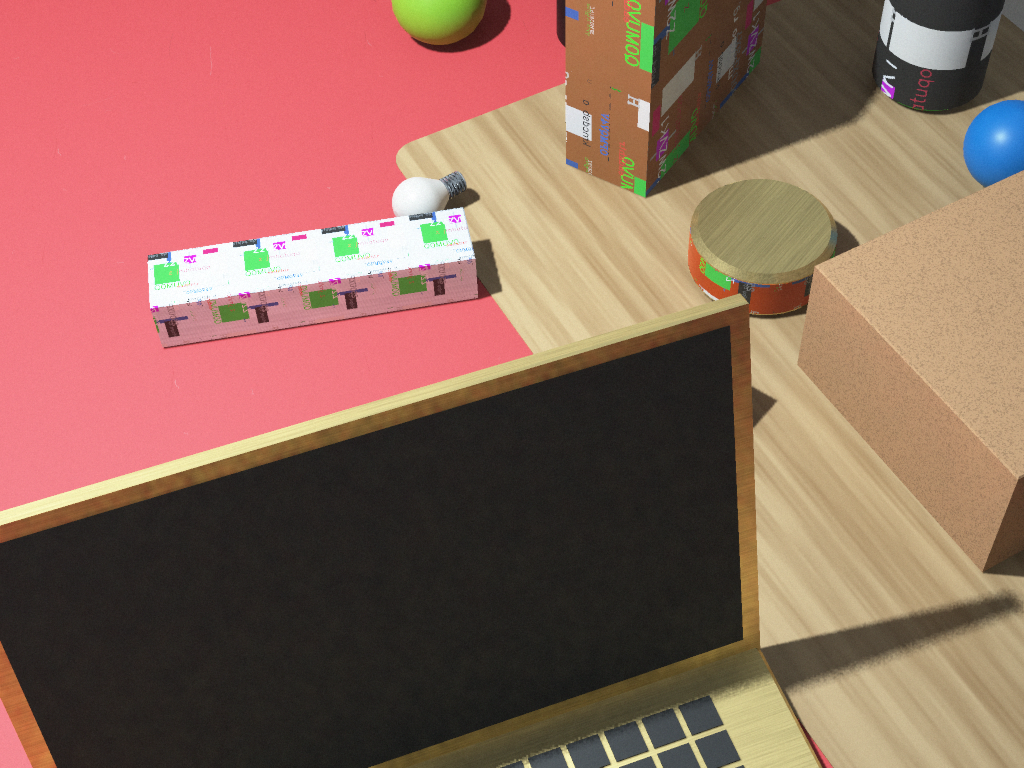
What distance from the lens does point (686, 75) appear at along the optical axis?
94.0cm

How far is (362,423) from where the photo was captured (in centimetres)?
60.7

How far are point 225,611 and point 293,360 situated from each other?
28.2 centimetres

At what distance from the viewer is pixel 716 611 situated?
732 mm

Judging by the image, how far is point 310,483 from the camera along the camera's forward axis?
0.614 m

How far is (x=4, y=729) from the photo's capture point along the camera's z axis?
29.70 inches

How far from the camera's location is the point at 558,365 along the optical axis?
622 millimetres

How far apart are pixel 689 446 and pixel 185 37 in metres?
0.580

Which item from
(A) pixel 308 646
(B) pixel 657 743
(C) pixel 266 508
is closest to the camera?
(C) pixel 266 508

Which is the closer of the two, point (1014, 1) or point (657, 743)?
point (657, 743)

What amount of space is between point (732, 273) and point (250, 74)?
0.379m

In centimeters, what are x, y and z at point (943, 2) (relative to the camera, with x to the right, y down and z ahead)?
(26.1, -23.1, 93.9)

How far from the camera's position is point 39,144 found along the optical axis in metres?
1.018

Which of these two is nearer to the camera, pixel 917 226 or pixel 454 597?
pixel 454 597

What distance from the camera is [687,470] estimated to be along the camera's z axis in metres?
0.676

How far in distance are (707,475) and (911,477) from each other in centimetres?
18.4

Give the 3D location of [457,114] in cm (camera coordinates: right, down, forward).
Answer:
(-3.6, -17.8, 102.5)
